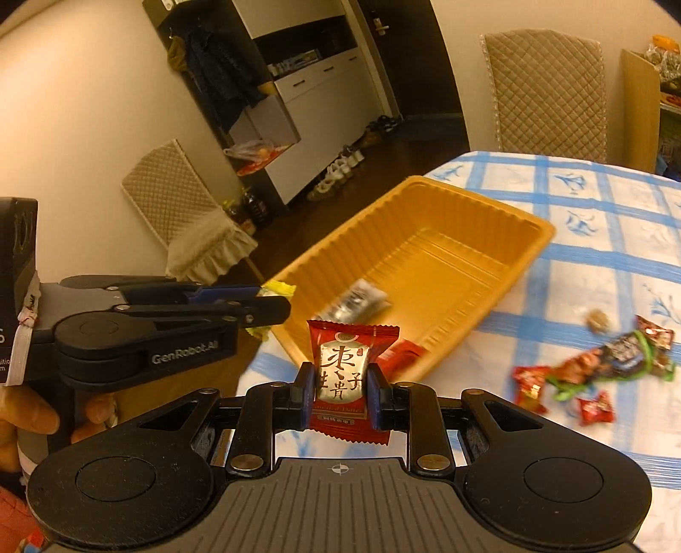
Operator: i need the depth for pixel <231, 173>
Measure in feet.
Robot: Pixel <231, 173> is at a depth of 6.7 ft.
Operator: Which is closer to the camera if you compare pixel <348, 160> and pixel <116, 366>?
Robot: Of pixel <348, 160> and pixel <116, 366>, the lower depth value goes to pixel <116, 366>.
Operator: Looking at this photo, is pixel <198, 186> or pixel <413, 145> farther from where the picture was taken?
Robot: Seen from the camera, of pixel <198, 186> and pixel <413, 145> the further one is pixel <413, 145>.
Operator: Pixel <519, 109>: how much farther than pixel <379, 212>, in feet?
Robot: Pixel <519, 109> is farther from the camera than pixel <379, 212> by 1.4 ft.
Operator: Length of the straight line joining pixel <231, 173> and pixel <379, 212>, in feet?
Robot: In the real scene, pixel <231, 173> and pixel <379, 212> are separated by 6.5 ft, point to point.
